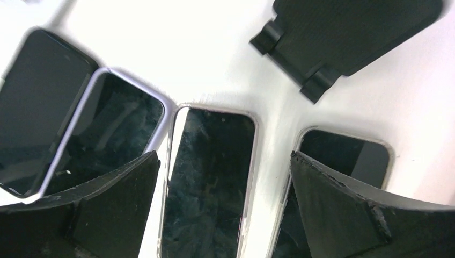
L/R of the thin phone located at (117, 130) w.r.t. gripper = left
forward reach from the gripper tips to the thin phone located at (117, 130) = 4.6 cm
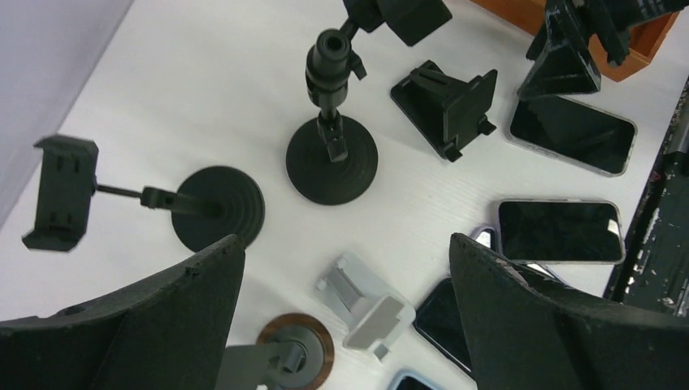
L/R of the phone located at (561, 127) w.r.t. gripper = right
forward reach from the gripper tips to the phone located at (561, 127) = 25.7 cm
